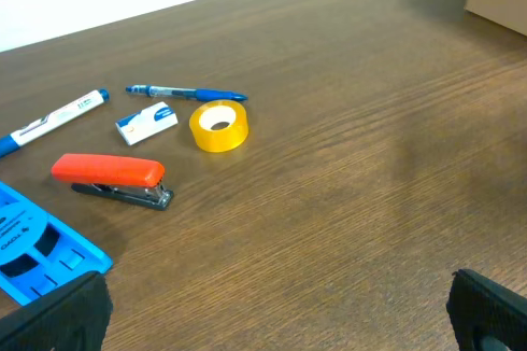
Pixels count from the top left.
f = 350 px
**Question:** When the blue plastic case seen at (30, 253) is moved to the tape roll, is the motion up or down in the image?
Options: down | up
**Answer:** up

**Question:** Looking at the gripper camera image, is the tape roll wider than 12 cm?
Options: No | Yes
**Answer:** No

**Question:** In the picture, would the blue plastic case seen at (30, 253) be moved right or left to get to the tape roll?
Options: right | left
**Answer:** right

